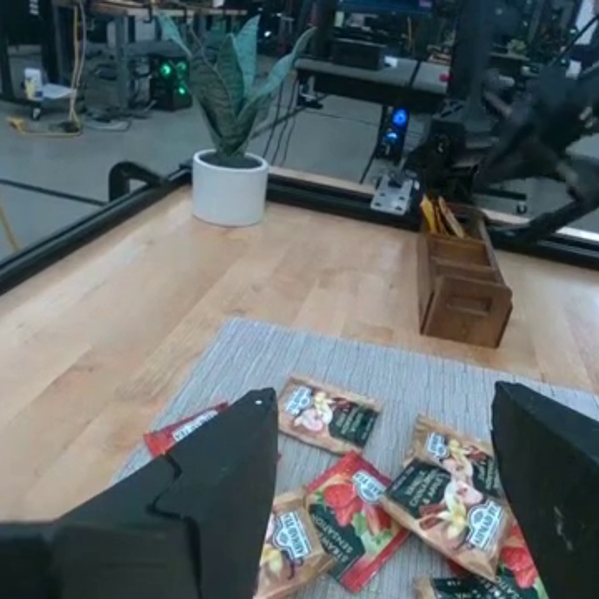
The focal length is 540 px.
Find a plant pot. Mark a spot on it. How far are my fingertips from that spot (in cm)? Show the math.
Where the fingertips would meet: pixel (380, 399), depth ~ 11.0 cm
Plant pot: pixel (228, 188), depth ~ 66.1 cm
Ahead = object depth - fingertip depth = 66.1 - 11.0 = 55.1 cm
Right of the fingertips ~ -13.5 cm
Down from the fingertips ~ -16.2 cm
Total distance = sqrt(ahead**2 + right**2 + down**2) = sqrt(55.1**2 + (-13.5)**2 + (-16.2)**2) = 59.0 cm
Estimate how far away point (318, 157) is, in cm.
310.3
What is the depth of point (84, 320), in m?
0.459
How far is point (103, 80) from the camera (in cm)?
432.8
